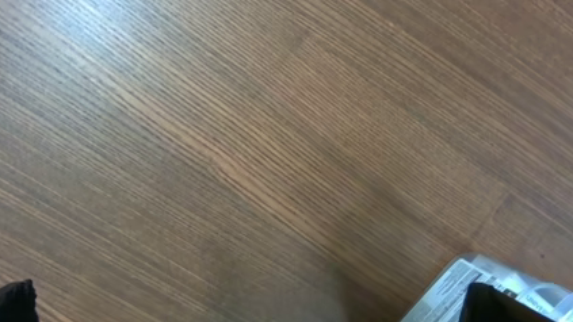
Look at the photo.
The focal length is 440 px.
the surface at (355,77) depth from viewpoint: 26.5 centimeters
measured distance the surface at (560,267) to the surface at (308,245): 16.9 centimeters
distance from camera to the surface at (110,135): 24.5 centimeters
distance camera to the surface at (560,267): 30.1 centimeters
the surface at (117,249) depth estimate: 25.2 centimeters
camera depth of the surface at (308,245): 27.1 centimeters
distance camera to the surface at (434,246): 28.5 centimeters
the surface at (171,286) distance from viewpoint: 26.0 centimeters
